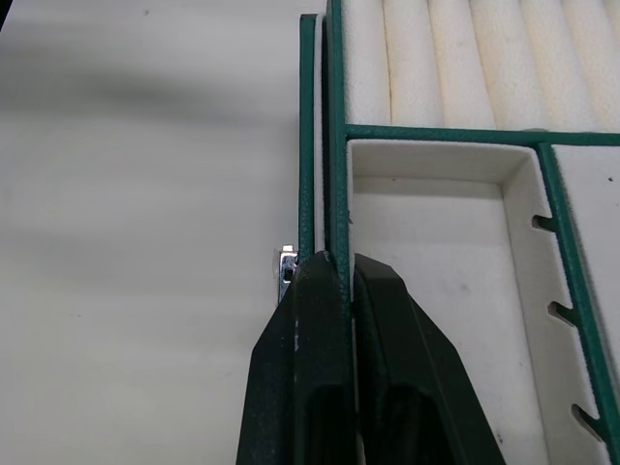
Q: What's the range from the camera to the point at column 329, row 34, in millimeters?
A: It's roughly 126 mm from the lens.
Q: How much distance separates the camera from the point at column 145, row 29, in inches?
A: 8 in, roughly.
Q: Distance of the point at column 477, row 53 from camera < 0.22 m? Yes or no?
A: Yes.
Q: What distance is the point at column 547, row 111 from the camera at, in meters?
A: It's roughly 0.12 m from the lens.
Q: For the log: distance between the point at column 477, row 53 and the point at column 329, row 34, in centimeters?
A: 5 cm
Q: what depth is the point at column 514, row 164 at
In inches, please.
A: 5 in, roughly.
